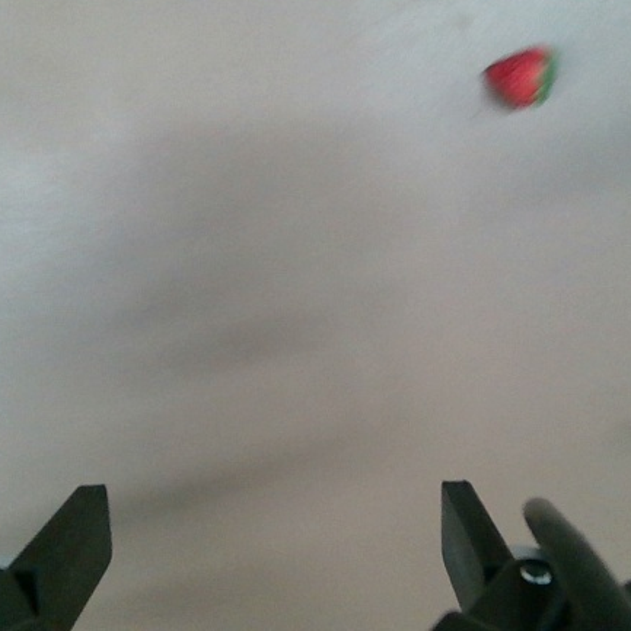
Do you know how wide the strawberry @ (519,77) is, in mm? 36 mm or so.
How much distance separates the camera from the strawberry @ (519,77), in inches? It's 12.1 in away.
